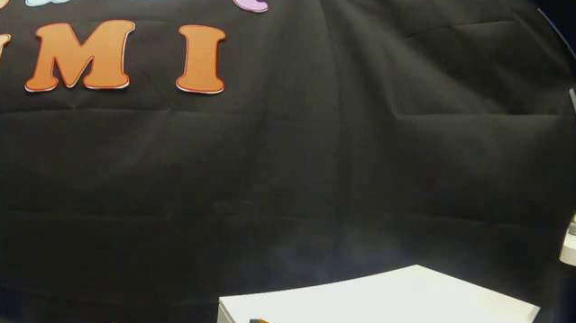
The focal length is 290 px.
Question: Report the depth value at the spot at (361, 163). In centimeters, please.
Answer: About 118.8cm

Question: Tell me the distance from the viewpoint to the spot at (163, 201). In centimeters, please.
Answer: About 95.1cm

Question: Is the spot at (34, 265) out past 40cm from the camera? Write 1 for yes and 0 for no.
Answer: 1

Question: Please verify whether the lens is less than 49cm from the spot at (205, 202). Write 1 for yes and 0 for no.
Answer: 0

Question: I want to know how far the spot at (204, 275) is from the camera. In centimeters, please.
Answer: About 99.6cm

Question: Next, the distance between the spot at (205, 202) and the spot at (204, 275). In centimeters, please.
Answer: About 33.1cm

